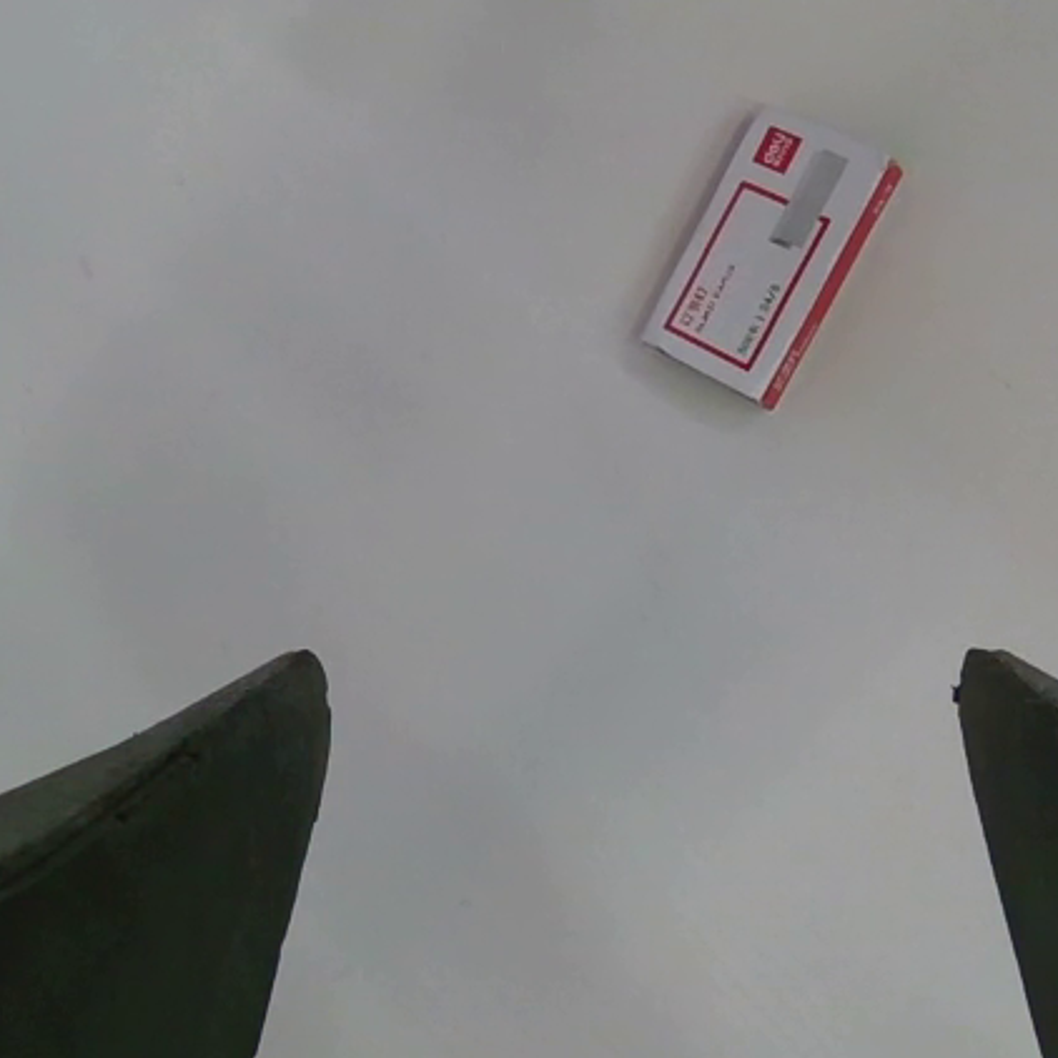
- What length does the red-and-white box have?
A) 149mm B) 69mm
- B
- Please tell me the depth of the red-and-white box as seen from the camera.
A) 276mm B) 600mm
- A
